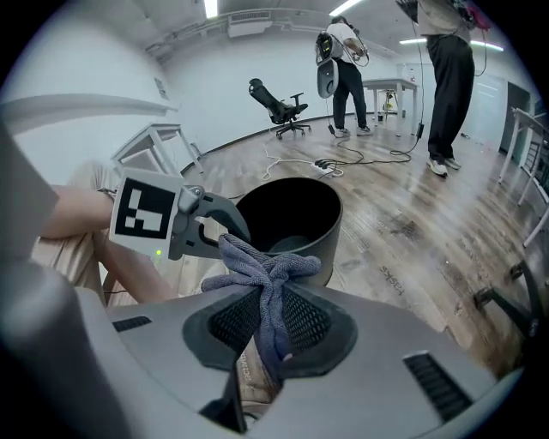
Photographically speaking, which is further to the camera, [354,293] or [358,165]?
[358,165]

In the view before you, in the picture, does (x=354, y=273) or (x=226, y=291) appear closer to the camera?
(x=226, y=291)

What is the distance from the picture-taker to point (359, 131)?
1.436 m

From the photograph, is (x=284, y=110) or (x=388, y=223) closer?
(x=388, y=223)

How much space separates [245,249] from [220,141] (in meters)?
3.830

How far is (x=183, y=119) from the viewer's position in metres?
2.415

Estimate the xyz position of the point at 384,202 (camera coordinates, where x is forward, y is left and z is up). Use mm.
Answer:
(493, -523, 69)

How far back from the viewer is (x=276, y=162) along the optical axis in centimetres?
116.5

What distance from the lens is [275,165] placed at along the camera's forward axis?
1.127 metres

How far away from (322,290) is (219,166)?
6.267ft

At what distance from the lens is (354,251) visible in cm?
38.6

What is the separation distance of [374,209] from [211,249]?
2.043 ft

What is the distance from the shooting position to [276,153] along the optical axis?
1.380m

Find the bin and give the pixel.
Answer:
[292, 214]

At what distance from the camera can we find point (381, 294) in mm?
266

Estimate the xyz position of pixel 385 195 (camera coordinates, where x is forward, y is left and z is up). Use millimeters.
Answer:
(521, -562, 108)

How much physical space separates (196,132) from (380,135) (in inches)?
151.97

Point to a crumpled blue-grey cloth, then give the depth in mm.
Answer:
(262, 273), 102 mm

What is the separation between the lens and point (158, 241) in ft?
0.349
